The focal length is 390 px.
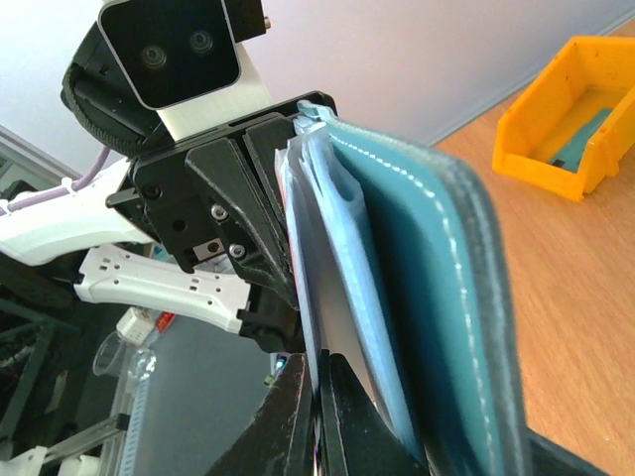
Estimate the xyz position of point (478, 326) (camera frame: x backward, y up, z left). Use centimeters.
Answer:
(-6.2, -1.5, -2.6)

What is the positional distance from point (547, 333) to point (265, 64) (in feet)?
1.688

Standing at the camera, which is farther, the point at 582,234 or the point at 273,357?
the point at 273,357

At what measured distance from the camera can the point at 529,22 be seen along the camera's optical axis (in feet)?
1.919

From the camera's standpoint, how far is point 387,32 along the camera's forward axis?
0.574 m

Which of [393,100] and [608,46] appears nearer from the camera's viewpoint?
[608,46]

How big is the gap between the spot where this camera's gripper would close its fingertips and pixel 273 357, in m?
0.549

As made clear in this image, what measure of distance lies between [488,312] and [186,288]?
443 mm

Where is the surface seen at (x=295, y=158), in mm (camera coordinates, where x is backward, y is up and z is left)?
(-96, 19, 5)

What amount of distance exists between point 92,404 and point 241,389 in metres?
2.646

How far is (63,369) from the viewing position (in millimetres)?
3199

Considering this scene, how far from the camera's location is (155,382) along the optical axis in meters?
0.786

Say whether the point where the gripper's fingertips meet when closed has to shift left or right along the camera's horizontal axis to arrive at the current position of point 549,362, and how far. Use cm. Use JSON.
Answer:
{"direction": "right", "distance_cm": 23.2}

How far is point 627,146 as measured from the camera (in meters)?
0.431

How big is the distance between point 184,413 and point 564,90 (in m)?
0.766

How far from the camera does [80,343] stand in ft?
10.819

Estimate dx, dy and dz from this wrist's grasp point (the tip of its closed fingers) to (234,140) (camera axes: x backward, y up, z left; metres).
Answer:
(-0.070, 0.074, 0.035)

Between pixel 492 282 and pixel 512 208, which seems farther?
pixel 512 208

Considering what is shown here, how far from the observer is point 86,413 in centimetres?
265.0

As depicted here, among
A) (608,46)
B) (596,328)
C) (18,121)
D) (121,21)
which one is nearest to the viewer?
(121,21)

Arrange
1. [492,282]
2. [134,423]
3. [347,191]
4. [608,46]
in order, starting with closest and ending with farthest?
[492,282], [347,191], [608,46], [134,423]

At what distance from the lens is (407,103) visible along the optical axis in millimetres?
660

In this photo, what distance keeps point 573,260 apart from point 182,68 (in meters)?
0.437

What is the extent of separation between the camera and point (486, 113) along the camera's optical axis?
61.2 cm

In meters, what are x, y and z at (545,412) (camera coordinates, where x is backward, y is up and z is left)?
(-0.365, -0.167, -0.218)

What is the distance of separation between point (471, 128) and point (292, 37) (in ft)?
1.013

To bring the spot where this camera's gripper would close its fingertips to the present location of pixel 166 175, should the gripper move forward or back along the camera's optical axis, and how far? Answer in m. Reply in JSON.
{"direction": "forward", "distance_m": 0.071}
